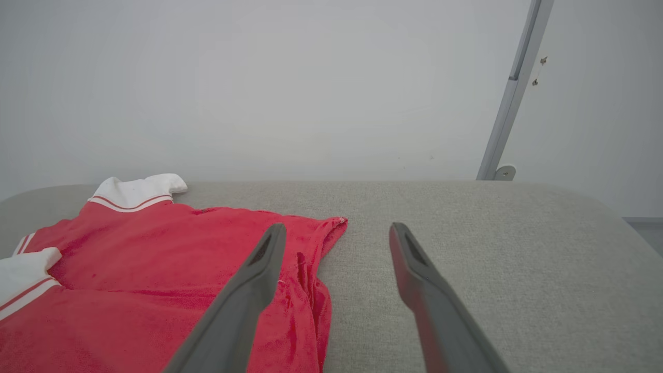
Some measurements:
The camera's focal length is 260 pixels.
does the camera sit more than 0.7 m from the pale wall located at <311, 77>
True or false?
false

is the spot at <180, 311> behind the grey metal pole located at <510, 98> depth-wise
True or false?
false

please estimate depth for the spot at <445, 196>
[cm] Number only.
34.7

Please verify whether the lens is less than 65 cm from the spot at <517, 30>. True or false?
true

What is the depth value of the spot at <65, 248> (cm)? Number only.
29.7

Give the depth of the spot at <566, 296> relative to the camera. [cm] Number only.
22.6

